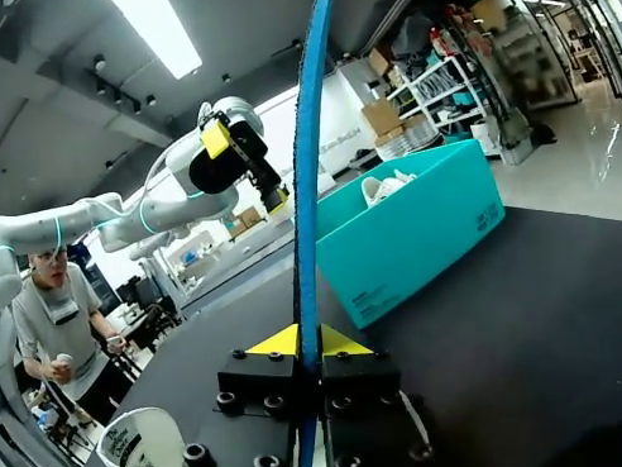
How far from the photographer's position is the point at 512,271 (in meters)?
0.248

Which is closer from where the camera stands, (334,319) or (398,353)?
(398,353)

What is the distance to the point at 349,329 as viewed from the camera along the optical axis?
358 mm

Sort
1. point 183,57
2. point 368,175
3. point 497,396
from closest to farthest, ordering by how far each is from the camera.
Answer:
point 497,396 < point 368,175 < point 183,57

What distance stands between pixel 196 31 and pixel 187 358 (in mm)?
3640

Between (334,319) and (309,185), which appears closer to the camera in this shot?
(309,185)

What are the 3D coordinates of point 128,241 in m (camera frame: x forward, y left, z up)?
(0.598, 0.494, -0.023)

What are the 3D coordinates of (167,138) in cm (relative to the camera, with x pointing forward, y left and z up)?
(410.5, 260.8, 171.0)

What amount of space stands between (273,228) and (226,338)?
1.467 metres

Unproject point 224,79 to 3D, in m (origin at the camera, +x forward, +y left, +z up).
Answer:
(4.004, 1.554, 2.755)

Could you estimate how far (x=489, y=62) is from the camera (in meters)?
2.053

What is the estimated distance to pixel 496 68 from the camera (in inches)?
81.75

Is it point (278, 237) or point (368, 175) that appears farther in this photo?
point (278, 237)

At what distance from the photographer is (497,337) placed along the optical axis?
0.628 ft

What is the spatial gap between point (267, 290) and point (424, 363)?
0.559 metres

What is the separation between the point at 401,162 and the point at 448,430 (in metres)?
0.552

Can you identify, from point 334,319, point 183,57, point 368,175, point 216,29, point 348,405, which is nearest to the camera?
point 348,405

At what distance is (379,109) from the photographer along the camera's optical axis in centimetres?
242.5

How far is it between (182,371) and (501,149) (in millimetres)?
3313

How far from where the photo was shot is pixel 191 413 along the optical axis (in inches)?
13.18

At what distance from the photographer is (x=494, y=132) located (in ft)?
7.643

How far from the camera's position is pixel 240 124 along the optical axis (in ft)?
1.051

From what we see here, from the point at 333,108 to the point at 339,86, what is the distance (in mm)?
497
